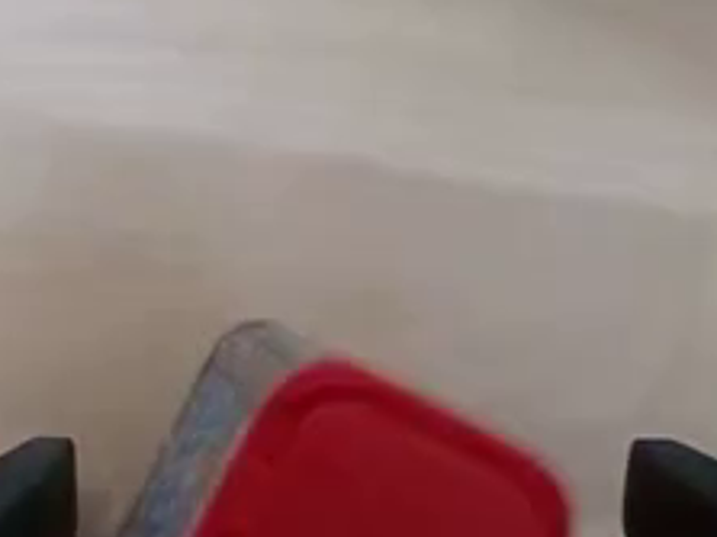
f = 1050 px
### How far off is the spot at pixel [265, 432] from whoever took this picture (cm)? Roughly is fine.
I'd say 14 centimetres.

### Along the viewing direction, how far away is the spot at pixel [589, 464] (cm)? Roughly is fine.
It's roughly 23 centimetres from the lens.

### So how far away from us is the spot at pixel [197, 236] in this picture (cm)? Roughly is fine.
Maybe 21 centimetres.

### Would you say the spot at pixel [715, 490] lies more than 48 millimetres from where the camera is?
Yes.

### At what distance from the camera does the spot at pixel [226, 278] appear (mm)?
The camera is 213 millimetres from the spot at pixel [226, 278].

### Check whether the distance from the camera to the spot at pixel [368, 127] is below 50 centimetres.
Yes.

